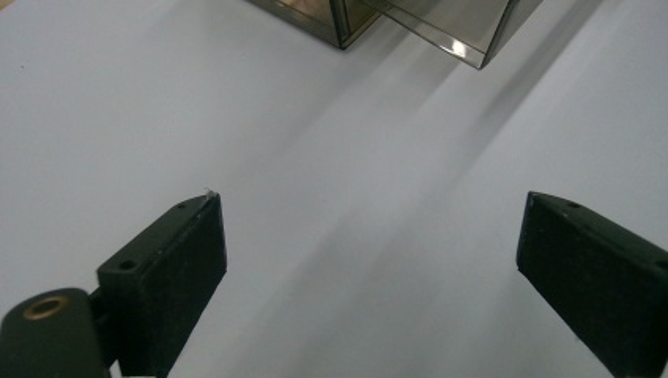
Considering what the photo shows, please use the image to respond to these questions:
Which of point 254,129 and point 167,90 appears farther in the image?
point 167,90

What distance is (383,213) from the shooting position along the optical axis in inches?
5.68

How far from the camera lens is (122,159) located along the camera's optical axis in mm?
181

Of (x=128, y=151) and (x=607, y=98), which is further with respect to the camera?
(x=128, y=151)

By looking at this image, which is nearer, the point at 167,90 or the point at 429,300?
the point at 429,300

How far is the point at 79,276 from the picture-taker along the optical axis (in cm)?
15.8

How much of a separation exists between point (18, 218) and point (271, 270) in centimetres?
14.5

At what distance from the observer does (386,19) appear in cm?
18.9

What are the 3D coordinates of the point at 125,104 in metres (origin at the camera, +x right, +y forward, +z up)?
(-0.122, 0.198, 0.049)

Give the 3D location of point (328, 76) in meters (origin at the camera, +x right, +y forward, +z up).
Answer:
(-0.003, 0.180, 0.059)

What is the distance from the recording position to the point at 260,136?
172 millimetres

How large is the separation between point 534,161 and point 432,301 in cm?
7.3

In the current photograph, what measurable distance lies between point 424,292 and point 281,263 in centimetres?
5.9

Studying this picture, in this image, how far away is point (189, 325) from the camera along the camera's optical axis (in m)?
0.078

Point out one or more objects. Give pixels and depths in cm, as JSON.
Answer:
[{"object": "box", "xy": [339, 24], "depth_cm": 16.9}]

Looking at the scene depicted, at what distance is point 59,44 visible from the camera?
9.17 inches

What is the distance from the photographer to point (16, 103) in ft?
0.708
